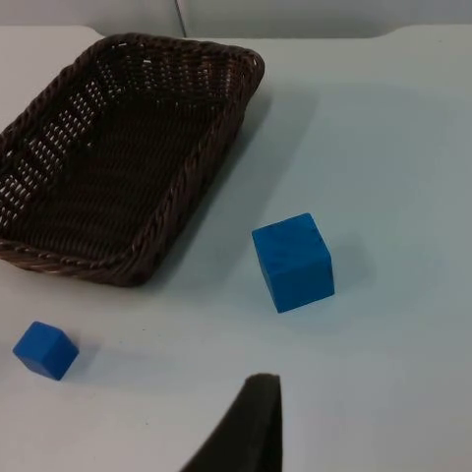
The true width of the small blue block located at [46, 351] is 40 millimeters.
The camera's distance to the basket comes out to 596 millimeters.
From where the picture was taken, the small blue block located at [46, 351] is about 436 millimeters away.
